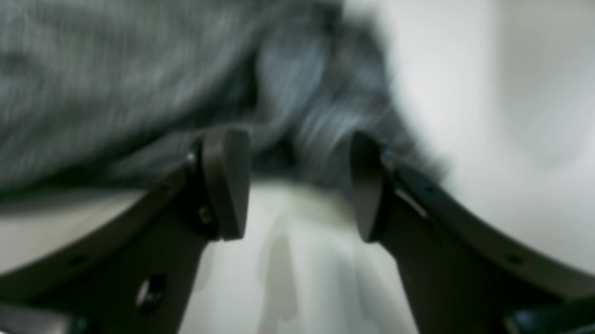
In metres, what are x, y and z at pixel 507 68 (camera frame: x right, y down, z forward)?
(0.172, -0.081, 0.214)

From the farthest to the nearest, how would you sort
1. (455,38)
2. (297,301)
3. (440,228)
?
(455,38)
(297,301)
(440,228)

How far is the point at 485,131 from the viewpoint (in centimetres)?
20.0

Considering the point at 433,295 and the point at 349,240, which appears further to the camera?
the point at 349,240

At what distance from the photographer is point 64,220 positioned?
6.50 inches

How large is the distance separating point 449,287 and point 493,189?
16.7cm

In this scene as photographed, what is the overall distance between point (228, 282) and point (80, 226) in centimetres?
9.9

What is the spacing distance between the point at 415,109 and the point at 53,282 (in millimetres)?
219

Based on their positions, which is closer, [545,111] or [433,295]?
[433,295]

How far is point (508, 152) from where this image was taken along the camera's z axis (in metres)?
0.196

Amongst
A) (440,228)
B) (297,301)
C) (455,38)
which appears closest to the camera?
(440,228)

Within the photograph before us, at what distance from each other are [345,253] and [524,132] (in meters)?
0.166

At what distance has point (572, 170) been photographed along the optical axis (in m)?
0.191

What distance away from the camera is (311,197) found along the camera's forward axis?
0.181m

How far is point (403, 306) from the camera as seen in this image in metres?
0.171

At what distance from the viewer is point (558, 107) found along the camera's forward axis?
20.5cm

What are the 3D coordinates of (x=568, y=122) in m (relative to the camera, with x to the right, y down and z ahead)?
(0.211, -0.035, 0.202)

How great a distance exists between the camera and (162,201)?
73 mm

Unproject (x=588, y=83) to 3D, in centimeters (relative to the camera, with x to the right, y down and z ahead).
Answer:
(23.8, -6.8, 21.1)

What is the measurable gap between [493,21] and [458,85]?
0.247 feet

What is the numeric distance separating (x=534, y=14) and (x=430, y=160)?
175 millimetres

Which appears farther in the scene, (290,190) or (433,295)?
(290,190)

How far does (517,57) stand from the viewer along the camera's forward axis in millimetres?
217
